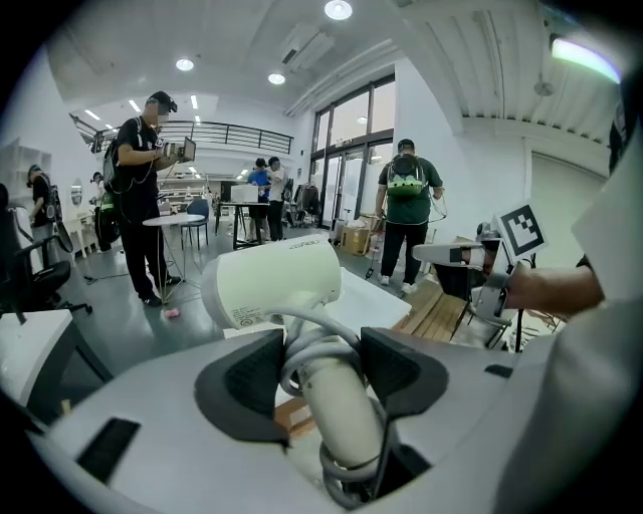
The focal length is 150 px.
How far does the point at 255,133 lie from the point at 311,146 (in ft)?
7.099

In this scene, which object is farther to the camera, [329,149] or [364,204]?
[329,149]

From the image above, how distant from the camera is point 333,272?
0.116 m

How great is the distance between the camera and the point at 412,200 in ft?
4.108

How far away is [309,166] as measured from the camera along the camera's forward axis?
501.8 cm

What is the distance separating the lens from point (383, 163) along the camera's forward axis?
9.780 feet

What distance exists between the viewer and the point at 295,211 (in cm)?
501.9

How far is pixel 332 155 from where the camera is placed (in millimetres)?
4137

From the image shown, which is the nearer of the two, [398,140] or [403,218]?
[403,218]

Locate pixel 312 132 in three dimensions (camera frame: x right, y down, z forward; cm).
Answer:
(-32.9, -455.5, 457.2)

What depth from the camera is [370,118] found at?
2.885 m

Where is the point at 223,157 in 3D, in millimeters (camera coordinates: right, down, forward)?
(-3312, -3377, 4017)

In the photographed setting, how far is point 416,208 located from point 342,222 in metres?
1.770

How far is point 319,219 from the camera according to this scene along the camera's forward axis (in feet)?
15.896

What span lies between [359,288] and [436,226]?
231.1cm

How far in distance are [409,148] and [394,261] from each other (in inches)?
49.09

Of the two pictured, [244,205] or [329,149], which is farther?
[329,149]

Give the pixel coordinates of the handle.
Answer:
(337, 403)
